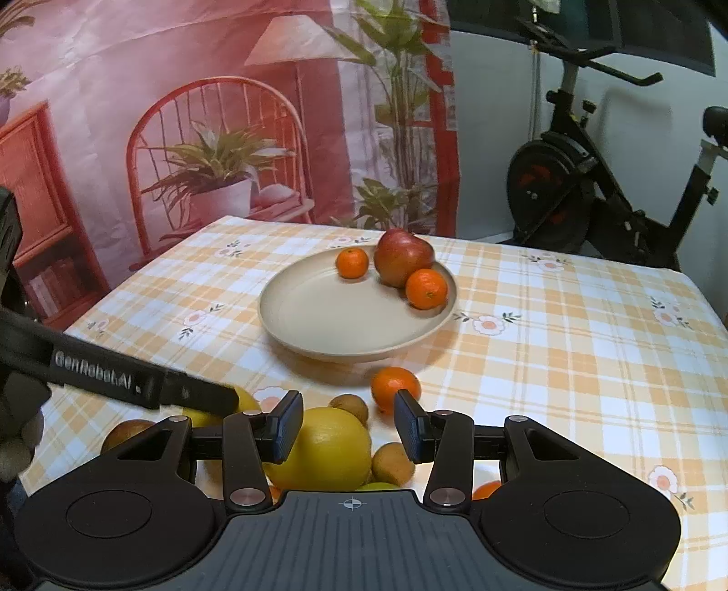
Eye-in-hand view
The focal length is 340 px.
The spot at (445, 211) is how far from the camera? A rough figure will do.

approximately 40in

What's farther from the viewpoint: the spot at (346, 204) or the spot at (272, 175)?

the spot at (346, 204)

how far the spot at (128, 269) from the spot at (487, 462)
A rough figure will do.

approximately 30in

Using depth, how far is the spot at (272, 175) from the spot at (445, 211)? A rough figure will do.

approximately 23in

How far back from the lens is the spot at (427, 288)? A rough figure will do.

approximately 12in

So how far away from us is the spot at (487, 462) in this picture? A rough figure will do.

approximately 8in

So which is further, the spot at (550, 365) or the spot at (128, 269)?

the spot at (128, 269)

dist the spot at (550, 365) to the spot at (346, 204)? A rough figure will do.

approximately 28in

